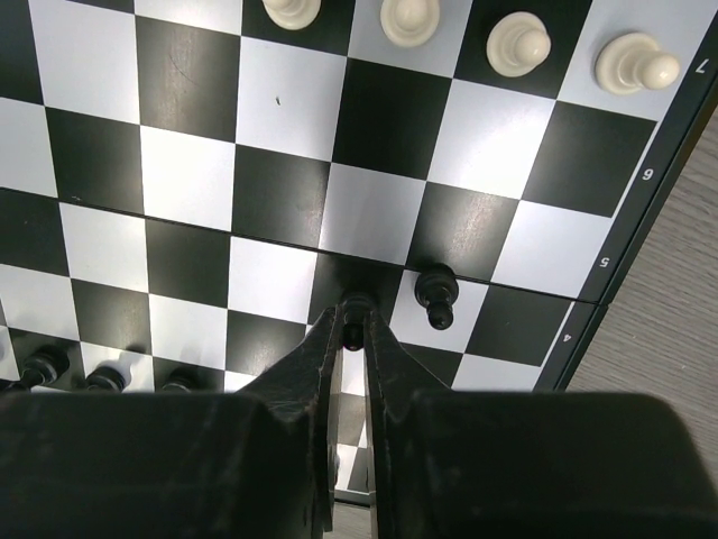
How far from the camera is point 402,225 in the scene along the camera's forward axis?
0.150 meters

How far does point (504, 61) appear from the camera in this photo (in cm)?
11.8

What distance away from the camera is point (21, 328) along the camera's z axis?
18.3 cm

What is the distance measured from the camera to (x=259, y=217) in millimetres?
152

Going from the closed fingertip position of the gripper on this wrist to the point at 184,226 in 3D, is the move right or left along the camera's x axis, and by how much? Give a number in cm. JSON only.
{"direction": "left", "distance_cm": 6.0}

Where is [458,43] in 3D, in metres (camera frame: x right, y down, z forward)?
(0.028, -0.064, 0.123)

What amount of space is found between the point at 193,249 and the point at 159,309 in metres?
0.032

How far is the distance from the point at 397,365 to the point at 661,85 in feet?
0.303

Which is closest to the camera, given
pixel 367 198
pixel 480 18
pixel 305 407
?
pixel 305 407

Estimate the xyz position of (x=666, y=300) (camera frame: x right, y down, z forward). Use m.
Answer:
(0.123, 0.013, 0.174)

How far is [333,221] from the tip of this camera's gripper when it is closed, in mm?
35

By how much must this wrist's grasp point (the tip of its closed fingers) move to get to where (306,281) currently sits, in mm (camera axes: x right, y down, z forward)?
(-17, -13, 13)

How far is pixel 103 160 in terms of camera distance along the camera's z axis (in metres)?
0.146

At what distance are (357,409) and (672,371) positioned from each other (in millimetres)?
139

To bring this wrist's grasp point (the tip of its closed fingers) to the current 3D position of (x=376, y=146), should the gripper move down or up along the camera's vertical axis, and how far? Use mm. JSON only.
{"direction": "up", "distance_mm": 56}

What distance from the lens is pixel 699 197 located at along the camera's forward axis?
15.5cm

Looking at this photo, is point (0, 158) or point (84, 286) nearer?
point (0, 158)

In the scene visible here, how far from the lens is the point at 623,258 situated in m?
0.149

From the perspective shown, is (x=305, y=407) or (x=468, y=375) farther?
(x=468, y=375)

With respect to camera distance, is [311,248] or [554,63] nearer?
[554,63]

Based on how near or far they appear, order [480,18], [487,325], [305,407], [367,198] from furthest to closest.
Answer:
[487,325], [367,198], [480,18], [305,407]

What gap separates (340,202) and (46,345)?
14.5 cm

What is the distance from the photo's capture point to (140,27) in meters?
0.127

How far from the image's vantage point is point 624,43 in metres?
0.116

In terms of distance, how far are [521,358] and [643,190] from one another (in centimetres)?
7.4

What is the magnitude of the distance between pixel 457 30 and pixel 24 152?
0.146m

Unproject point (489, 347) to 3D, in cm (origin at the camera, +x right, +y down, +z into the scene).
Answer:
(5.0, 3.1, 17.1)
